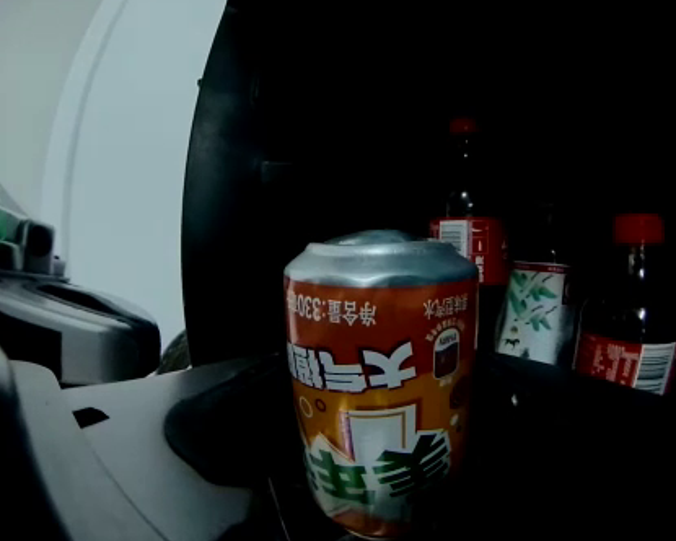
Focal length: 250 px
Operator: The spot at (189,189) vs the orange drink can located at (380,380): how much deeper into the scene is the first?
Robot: Behind the orange drink can located at (380,380), at a greater camera distance, sits the spot at (189,189), by 80 mm.
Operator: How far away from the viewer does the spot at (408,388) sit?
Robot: From where the picture was taken, the spot at (408,388) is about 67 mm away.
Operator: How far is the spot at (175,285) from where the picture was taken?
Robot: The photo places the spot at (175,285) at a depth of 695 mm.
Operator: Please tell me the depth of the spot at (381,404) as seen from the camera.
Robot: The spot at (381,404) is at a depth of 68 mm.
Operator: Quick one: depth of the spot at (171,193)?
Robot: From the lens, the spot at (171,193) is about 666 mm away.
